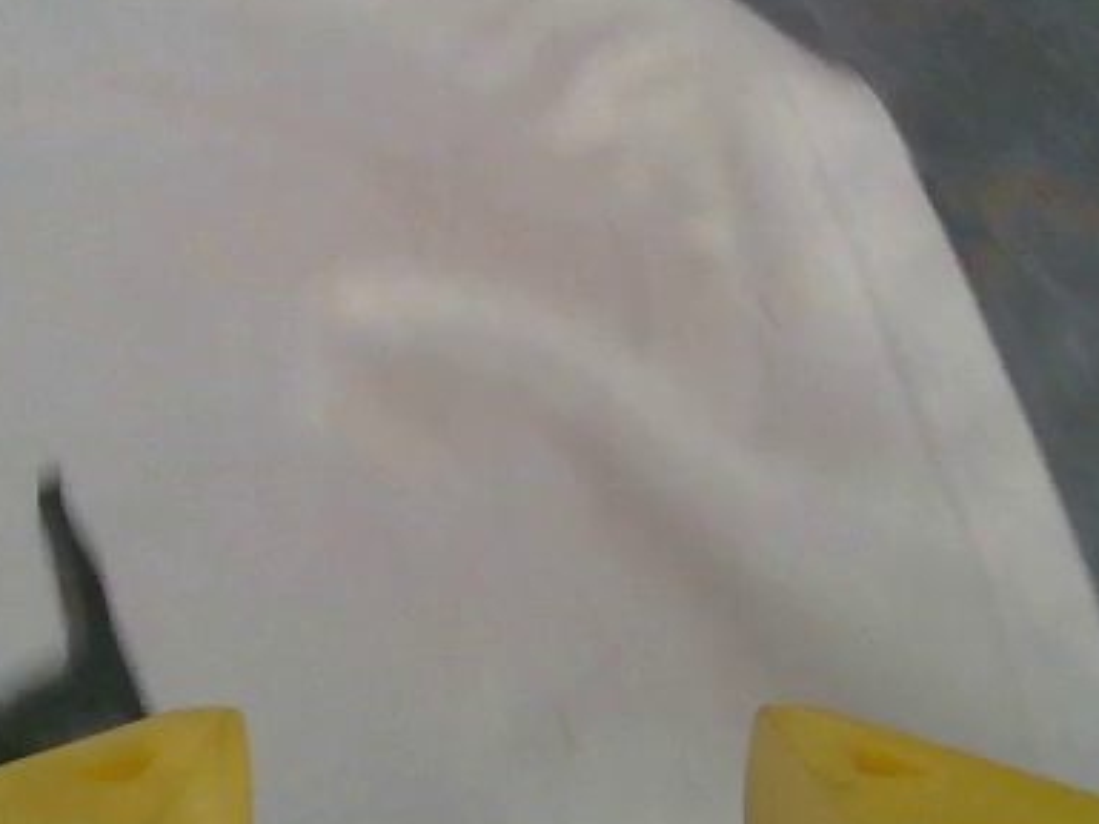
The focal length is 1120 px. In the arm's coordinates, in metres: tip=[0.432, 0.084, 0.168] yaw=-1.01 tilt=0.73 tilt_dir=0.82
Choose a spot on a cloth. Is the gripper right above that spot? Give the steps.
Cloth: pixel (487, 333)
Going straight down, the gripper lands at: (656, 673)
Error right in the image ≈ -0.035 m
Error up in the image ≈ 0.075 m
Image right, in the arm's axes = (cos(yaw), sin(yaw)) = (cos(-1.01), sin(-1.01)) = (0.532, -0.847)
Image up, in the arm's axes = (-sin(yaw), cos(yaw)) = (0.847, 0.532)
Move = error right × image right + error up × image up = -0.035 × (0.532, -0.847) + 0.075 × (0.847, 0.532) = (0.045, 0.070) m
Goal = tip + move = (0.432, 0.084) + (0.045, 0.070) = (0.477, 0.154) m
Distance to move = √(0.045² + 0.070²) = 0.083 m
Lined up (within 0.02 m)? 0.083 ≥ 0.02, so no
